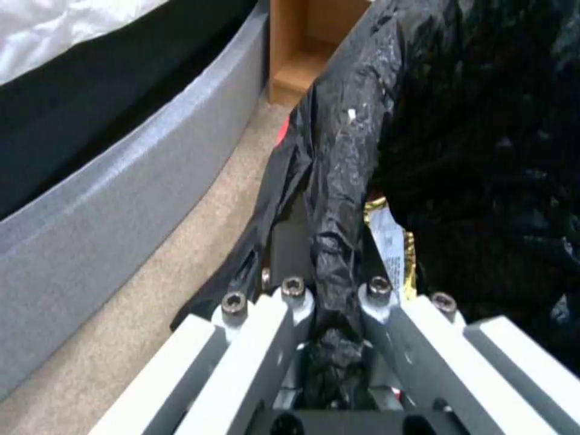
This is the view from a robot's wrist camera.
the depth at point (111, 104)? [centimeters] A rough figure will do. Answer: 47 cm, roughly.
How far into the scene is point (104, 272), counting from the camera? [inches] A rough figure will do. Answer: That's 20 in.
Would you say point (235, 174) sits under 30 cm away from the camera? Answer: Nope.
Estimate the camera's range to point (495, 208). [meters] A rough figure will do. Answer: About 0.22 m from the camera.
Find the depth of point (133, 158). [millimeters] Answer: 488 mm.
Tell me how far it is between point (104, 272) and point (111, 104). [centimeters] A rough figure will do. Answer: Roughly 21 cm in a straight line.
